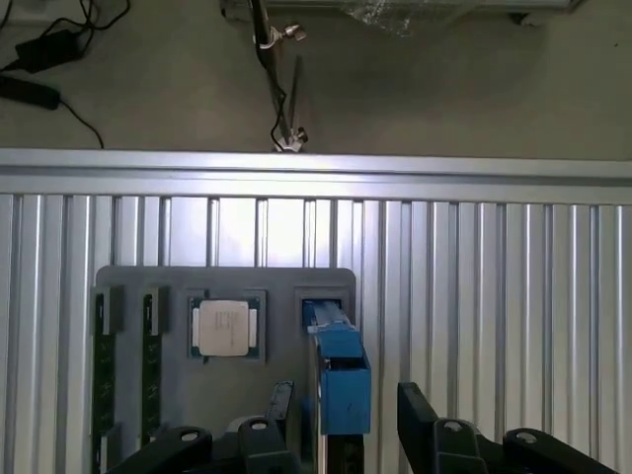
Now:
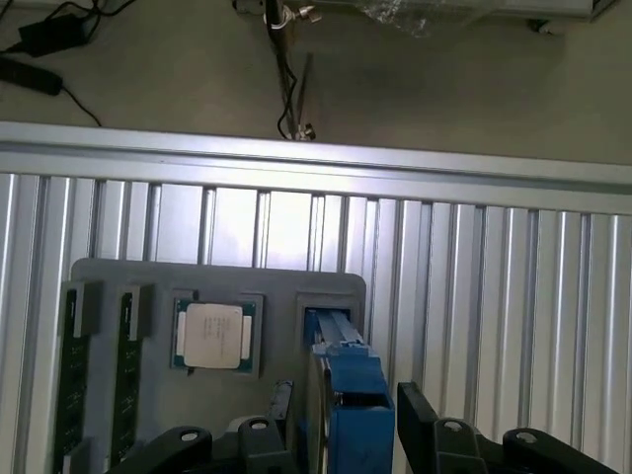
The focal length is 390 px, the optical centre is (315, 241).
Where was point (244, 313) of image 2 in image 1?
[250, 307]
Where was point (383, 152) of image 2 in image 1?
[365, 159]
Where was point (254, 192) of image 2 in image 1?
[253, 200]
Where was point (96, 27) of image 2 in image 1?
[90, 40]
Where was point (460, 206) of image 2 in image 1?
[436, 204]
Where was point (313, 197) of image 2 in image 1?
[305, 202]
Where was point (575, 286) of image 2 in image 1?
[541, 270]
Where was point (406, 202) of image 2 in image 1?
[388, 203]
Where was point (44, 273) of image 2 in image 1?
[72, 280]
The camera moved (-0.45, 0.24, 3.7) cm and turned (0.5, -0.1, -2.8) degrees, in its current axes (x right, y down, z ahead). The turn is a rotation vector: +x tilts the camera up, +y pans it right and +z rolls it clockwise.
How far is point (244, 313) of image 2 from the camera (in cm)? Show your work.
Same point in image 1: (250, 307)
Lens distortion: small
Corrected for the turn = (250, 307) rotated by (-0.5, 0.1, 2.8) degrees = (247, 307)
Disparity in y = 307 − 313 = -6 px, too small to triangulate
Depth ≈ 25.6 cm
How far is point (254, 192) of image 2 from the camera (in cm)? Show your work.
Same point in image 1: (253, 200)
Lens distortion: small
Corrected for the turn = (253, 200) rotated by (-0.5, 0.1, 2.8) degrees = (256, 200)
Disparity in y = 200 − 192 = 8 px, too small to triangulate
Depth ≈ 28.0 cm
